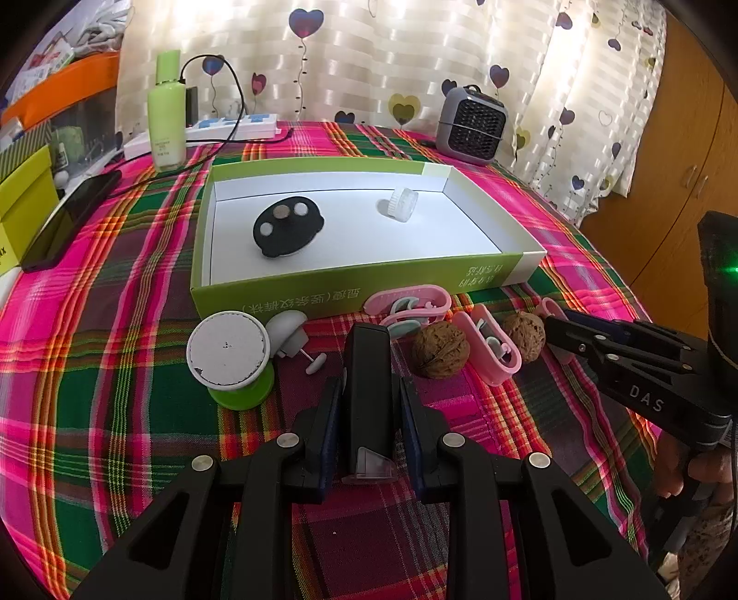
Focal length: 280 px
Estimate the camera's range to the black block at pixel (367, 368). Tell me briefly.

It's 11.0 cm away.

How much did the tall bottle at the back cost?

Can't tell its price from a photo.

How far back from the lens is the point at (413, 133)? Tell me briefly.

49.2 cm, roughly.

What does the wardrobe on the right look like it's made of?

Wood, by the look of it.

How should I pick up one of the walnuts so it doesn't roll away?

Grip it gently around both sides.

